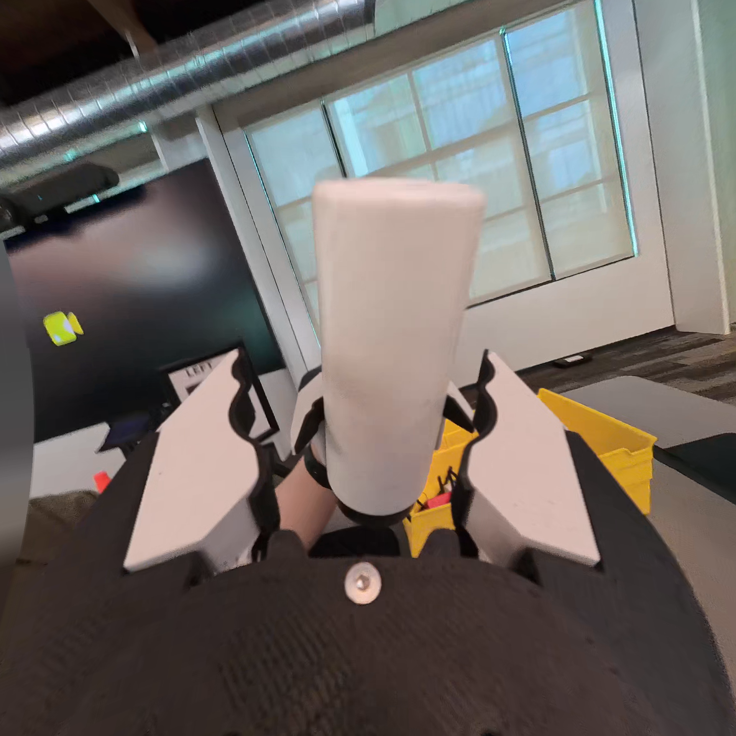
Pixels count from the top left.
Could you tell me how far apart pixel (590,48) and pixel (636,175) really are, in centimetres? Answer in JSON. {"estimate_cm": 106.8}
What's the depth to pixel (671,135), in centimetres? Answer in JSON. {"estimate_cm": 236.8}
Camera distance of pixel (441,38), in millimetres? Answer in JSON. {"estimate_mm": 2451}
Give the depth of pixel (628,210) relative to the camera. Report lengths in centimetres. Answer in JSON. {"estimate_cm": 265.7}
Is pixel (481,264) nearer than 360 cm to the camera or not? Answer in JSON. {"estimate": true}
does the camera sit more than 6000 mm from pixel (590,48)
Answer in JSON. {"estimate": false}
